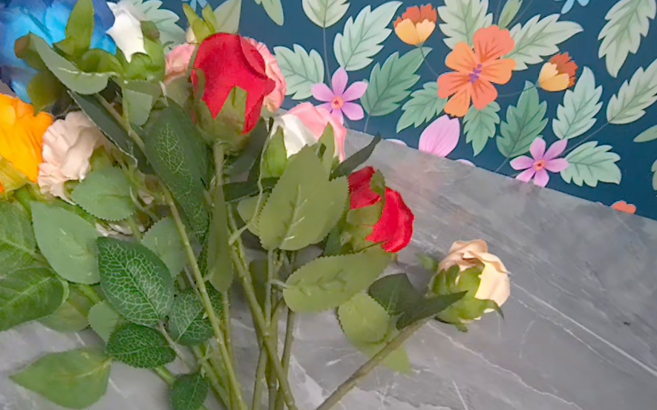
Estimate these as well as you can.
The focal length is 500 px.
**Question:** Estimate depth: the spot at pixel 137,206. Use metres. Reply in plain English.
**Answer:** Roughly 0.268 m from the viewpoint.

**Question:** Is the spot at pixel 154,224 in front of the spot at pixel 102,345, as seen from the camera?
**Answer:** No

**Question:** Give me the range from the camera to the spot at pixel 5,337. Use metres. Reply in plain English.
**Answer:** About 0.220 m from the camera.

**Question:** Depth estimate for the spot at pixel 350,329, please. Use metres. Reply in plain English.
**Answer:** It's 0.317 m away.

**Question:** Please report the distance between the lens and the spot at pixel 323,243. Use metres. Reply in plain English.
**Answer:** The camera is 0.328 m from the spot at pixel 323,243.

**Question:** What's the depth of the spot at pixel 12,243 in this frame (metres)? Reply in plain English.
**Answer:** Roughly 0.250 m from the viewpoint.

